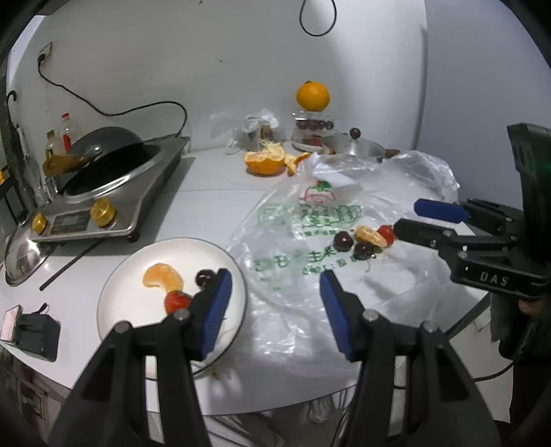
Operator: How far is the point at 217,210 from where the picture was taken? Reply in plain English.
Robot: From the viewpoint of this photo, the point at 217,210 is 371 millimetres away.
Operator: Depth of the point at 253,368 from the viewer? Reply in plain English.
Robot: The camera is separated from the point at 253,368 by 165 millimetres.
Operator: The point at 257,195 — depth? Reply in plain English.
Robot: Seen from the camera, the point at 257,195 lies at a depth of 410 millimetres.
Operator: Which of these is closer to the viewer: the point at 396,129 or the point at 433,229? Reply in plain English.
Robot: Between the point at 396,129 and the point at 433,229, the lens is nearest to the point at 433,229.
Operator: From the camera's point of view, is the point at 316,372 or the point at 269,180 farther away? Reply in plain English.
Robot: Looking at the point at 269,180 and the point at 316,372, the one further back is the point at 269,180.
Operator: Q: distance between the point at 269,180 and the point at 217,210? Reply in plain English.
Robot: The 3D distance between the point at 269,180 and the point at 217,210 comes to 148 millimetres.
